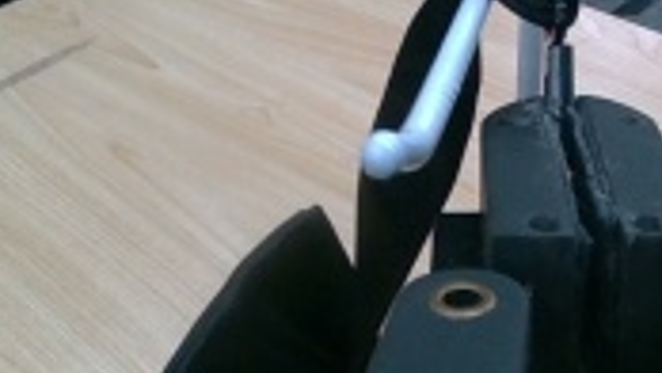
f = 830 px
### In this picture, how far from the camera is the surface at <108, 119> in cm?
The camera depth at the surface at <108, 119> is 43.7 centimeters.

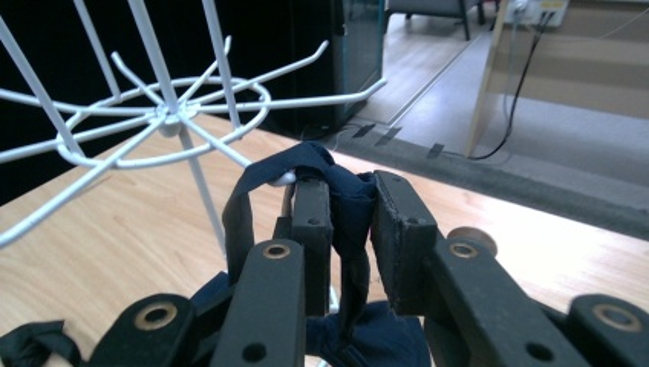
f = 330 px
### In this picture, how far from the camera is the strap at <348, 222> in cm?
The camera depth at the strap at <348, 222> is 9.5 centimeters.

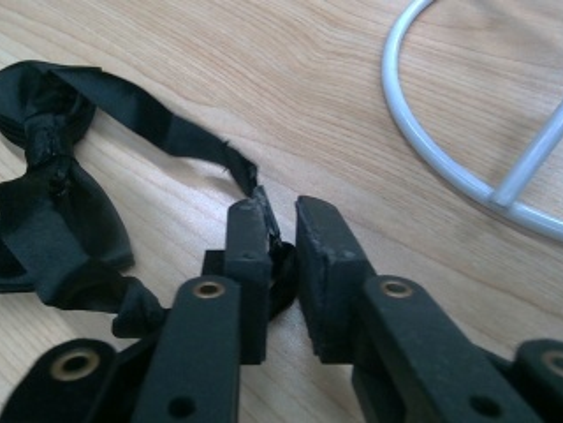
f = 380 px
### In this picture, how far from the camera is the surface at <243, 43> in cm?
The camera depth at the surface at <243, 43> is 16.0 centimeters.

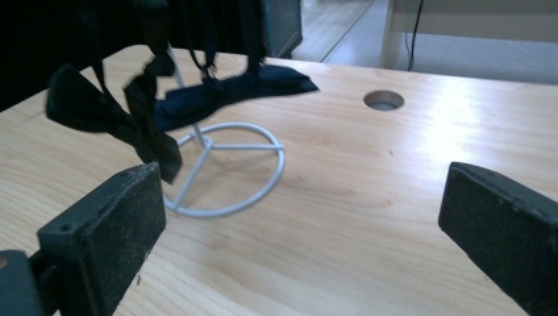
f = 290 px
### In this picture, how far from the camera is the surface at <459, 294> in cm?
The camera depth at the surface at <459, 294> is 18.8 centimeters.

